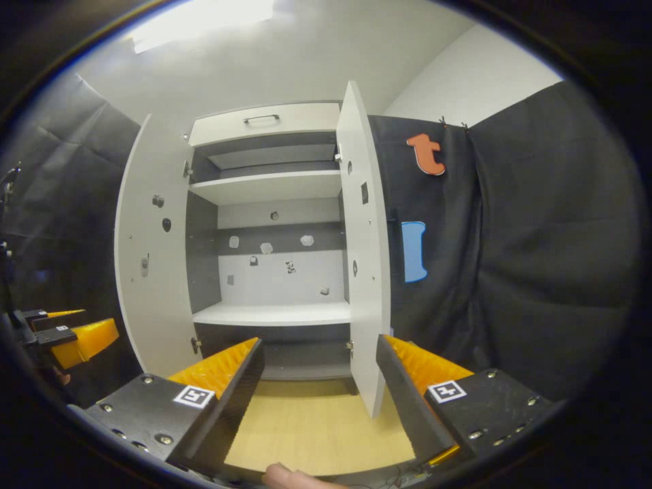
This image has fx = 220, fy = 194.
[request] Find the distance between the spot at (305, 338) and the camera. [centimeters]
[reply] The camera is 87.6 cm from the spot at (305, 338).
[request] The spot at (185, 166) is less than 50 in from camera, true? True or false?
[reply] True.
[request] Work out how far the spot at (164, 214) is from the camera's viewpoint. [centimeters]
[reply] Around 43.6 cm.
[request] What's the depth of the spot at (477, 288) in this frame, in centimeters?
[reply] Roughly 93.6 cm from the viewpoint.
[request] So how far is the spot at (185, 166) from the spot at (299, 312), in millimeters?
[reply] approx 650 mm
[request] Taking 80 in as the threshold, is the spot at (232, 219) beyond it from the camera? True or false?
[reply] False.
